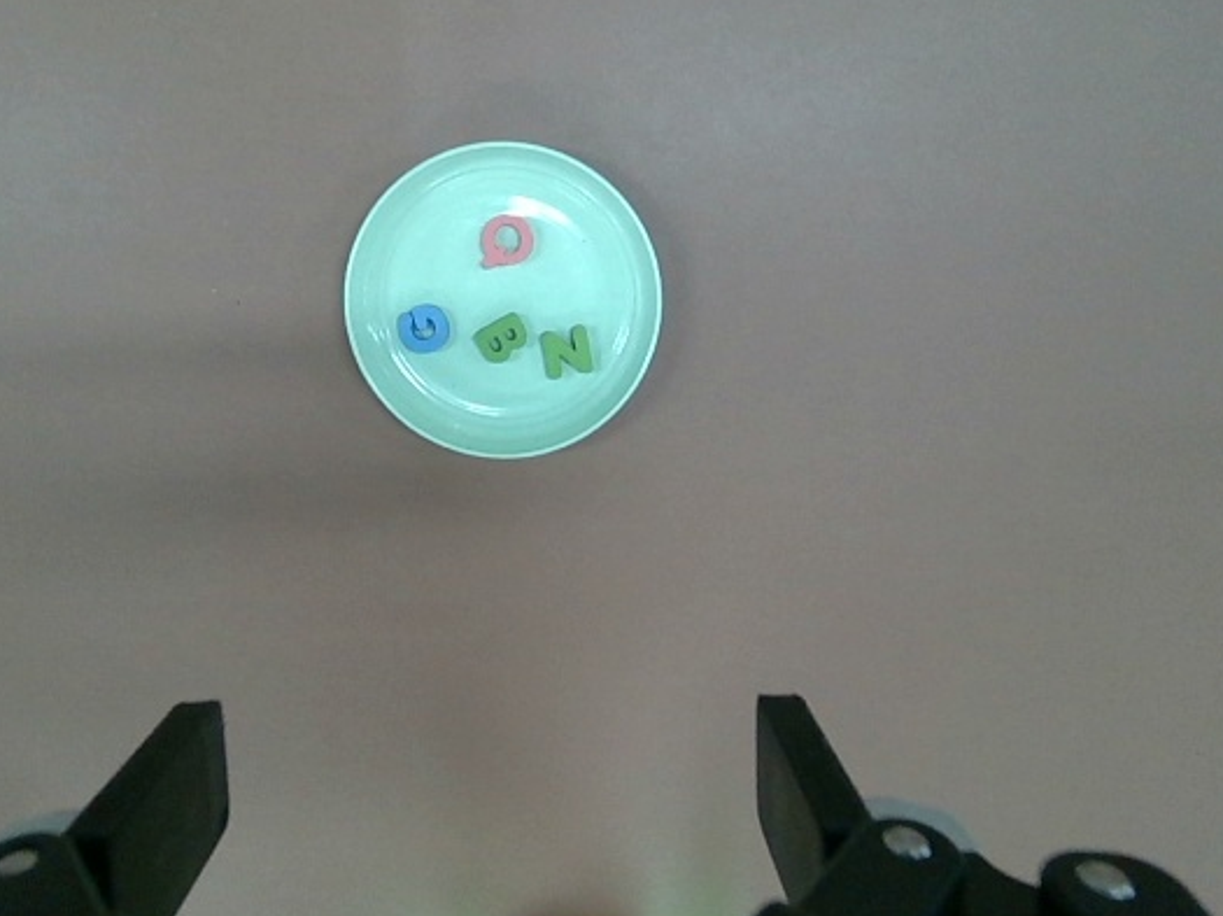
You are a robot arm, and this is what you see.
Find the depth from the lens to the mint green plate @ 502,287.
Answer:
about 58.2 cm
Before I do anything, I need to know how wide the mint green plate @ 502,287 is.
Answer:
about 19.7 cm
